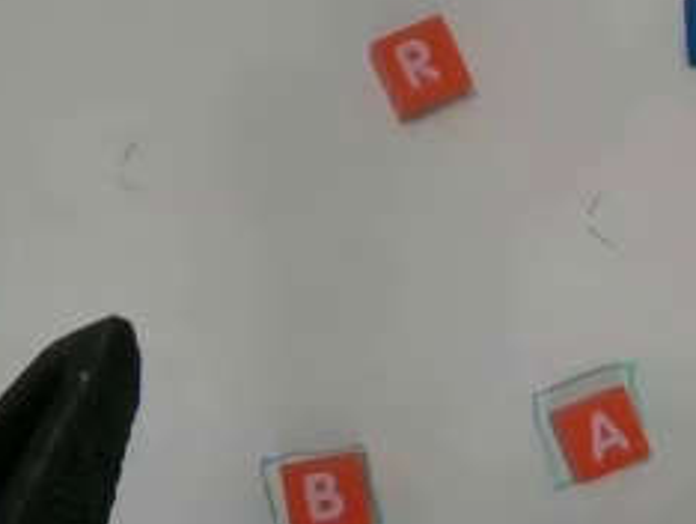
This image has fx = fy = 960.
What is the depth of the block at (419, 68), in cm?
37.0
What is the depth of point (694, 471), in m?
0.391
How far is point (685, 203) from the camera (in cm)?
39.6
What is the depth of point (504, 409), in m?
0.383
